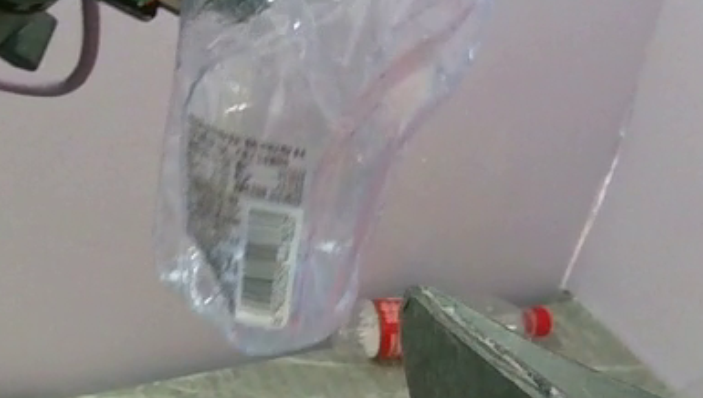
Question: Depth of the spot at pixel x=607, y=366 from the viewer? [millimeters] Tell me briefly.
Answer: It's 903mm away.

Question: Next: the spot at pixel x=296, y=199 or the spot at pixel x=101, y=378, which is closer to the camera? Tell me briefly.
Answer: The spot at pixel x=296, y=199, it seems.

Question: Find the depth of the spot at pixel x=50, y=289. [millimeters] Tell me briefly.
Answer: 702mm from the camera.

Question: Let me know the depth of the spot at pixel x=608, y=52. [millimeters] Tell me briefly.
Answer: It's 852mm away.

